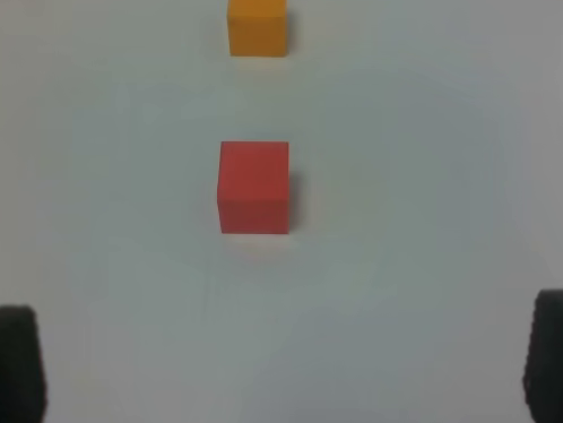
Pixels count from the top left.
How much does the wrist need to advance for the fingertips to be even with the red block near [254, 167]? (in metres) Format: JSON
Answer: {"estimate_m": 0.267}
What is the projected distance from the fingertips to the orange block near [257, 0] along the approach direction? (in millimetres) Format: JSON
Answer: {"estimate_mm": 392}
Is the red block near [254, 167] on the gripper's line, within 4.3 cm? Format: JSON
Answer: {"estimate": false}
